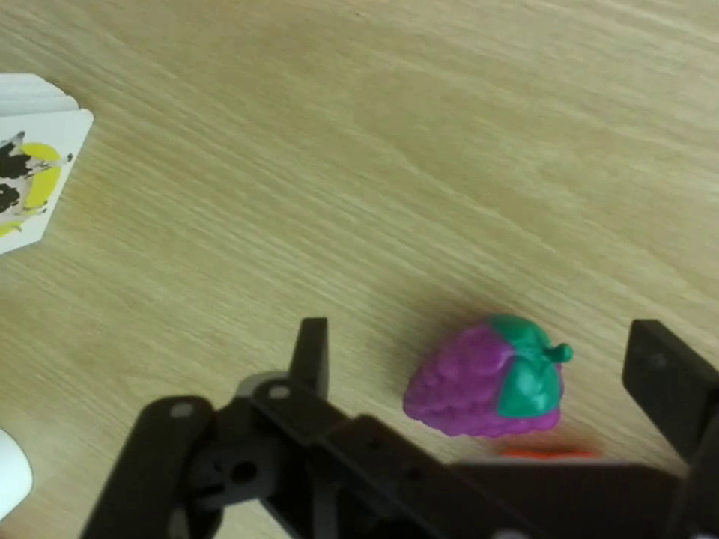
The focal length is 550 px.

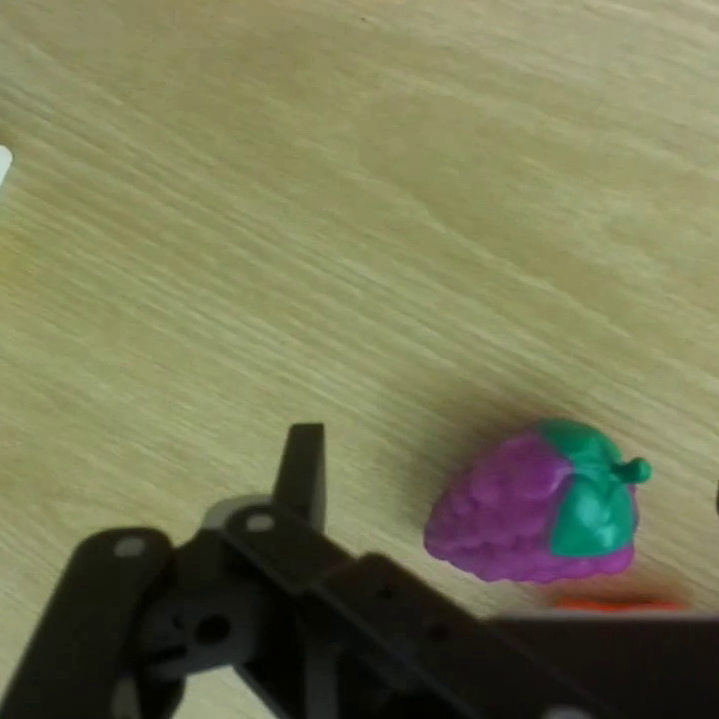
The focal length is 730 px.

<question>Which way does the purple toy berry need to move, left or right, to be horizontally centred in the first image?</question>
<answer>left</answer>
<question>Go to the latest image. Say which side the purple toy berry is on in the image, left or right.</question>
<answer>right</answer>
